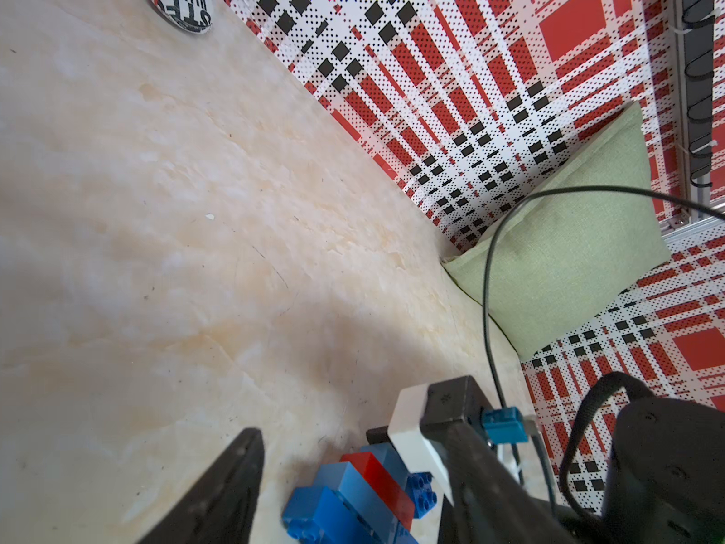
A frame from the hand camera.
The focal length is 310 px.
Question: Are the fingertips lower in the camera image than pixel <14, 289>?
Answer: Yes.

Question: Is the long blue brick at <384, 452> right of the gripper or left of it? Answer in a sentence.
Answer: To line up with the long blue brick at <384, 452>, the gripper must shift right.

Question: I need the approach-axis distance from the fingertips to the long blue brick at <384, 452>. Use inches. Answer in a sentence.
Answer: The gripper's remaining advance to be level with the long blue brick at <384, 452> is 3.8 inches.

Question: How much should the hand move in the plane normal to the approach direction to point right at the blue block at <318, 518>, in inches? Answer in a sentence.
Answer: Aligning the claw with the blue block at <318, 518> in the tool frame takes 0.9 inches to the left and 4.9 inches down.

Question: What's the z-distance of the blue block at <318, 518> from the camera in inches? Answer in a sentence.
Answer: The blue block at <318, 518> lies at roughly 7.3 inches from the camera.

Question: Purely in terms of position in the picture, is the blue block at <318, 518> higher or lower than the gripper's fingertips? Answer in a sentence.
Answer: In the picture, the blue block at <318, 518> appears lower than the gripper's fingertips.

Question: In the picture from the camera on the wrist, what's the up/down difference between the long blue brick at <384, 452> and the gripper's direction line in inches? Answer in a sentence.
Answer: In the wrist camera image, the vertical offset of the long blue brick at <384, 452> from the gripper's pointing line is 5.9 inches down.

